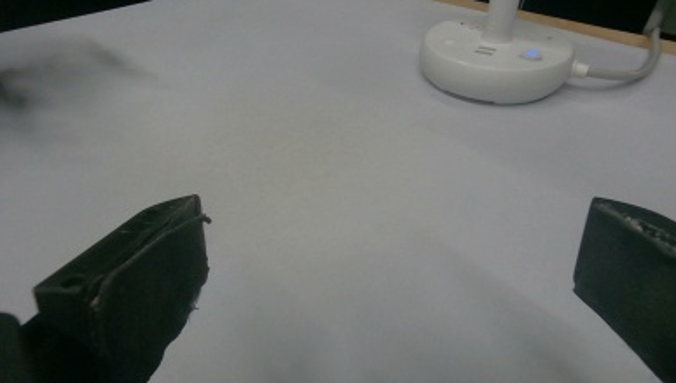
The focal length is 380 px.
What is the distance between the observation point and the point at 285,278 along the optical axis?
0.177 metres

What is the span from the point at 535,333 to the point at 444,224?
6.5cm

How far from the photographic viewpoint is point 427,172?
0.228 m

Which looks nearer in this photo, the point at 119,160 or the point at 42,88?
the point at 119,160

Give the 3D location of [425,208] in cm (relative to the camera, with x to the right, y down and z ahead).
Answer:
(4.8, 0.9, 20.5)

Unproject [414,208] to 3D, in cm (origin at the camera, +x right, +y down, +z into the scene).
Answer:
(4.2, 0.9, 20.6)

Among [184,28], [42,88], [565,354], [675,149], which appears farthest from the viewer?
[184,28]

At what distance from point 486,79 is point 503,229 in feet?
0.409

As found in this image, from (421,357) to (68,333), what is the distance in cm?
12.3

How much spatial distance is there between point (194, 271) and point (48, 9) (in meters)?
0.598

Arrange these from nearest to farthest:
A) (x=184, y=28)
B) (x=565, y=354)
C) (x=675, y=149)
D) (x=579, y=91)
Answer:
1. (x=565, y=354)
2. (x=675, y=149)
3. (x=579, y=91)
4. (x=184, y=28)

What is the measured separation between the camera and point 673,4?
4.112ft

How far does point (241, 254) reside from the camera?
189 millimetres

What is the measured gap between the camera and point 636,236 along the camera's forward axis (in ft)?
0.228

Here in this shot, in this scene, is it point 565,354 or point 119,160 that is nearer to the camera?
point 565,354

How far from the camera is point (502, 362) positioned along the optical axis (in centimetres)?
14.3

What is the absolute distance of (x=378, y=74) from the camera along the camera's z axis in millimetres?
326

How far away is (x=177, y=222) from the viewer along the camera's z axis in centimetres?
7.7

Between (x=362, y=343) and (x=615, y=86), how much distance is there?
294 mm

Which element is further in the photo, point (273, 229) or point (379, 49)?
point (379, 49)

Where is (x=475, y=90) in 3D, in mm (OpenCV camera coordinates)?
(100, -74, 272)

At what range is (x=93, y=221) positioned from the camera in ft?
0.692

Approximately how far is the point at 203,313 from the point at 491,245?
0.453 feet
